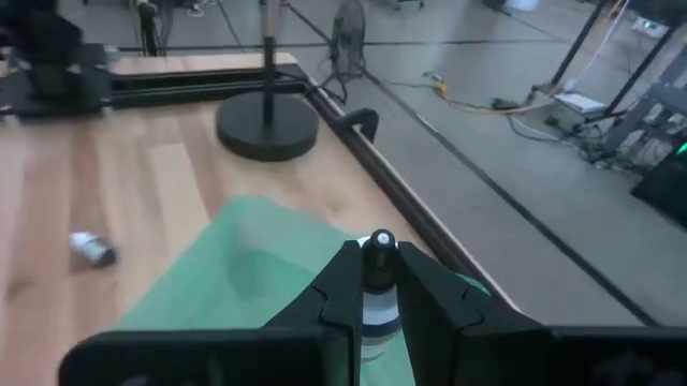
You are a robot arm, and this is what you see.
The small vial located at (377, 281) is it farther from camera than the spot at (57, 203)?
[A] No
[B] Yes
[A] No

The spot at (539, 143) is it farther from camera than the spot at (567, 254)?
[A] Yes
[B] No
[A] Yes

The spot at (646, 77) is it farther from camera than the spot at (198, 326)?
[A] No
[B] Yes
[B] Yes

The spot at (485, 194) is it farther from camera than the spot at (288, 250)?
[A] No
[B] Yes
[B] Yes

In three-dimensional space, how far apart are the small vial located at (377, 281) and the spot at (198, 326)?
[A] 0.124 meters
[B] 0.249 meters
[B] 0.249 meters

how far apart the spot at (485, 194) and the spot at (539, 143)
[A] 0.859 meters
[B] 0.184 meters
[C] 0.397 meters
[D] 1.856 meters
[A] 0.859 meters

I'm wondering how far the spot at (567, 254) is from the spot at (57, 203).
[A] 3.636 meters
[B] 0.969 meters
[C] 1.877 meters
[C] 1.877 meters

